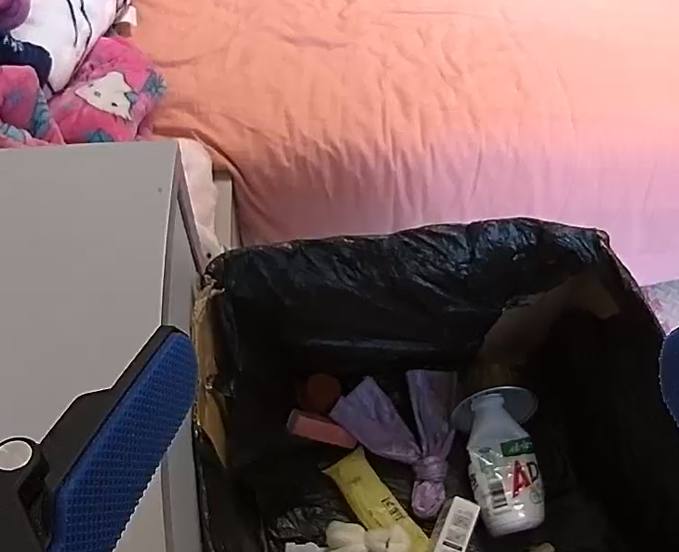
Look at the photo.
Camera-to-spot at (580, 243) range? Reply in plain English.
The distance from the camera to the spot at (580, 243) is 41.4 centimetres.
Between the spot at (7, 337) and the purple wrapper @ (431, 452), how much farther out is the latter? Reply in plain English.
Seen from the camera, the purple wrapper @ (431, 452) lies further off than the spot at (7, 337) by about 25.4 centimetres.
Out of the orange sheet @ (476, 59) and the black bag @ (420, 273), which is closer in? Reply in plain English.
In the comparison between the orange sheet @ (476, 59) and the black bag @ (420, 273), the closer to the camera is the black bag.
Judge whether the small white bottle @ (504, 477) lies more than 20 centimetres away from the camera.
Yes
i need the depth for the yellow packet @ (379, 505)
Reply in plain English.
The distance from the camera to the yellow packet @ (379, 505) comes out to 49.2 centimetres.
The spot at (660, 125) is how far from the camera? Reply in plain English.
Looking through the camera, the spot at (660, 125) is about 81.6 centimetres away.
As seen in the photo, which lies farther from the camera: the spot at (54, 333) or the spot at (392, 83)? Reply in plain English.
From the camera's viewpoint, the farther of the spot at (54, 333) and the spot at (392, 83) is the spot at (392, 83).
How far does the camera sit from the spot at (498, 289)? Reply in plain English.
In this image, the depth of the spot at (498, 289) is roughly 46.0 centimetres.
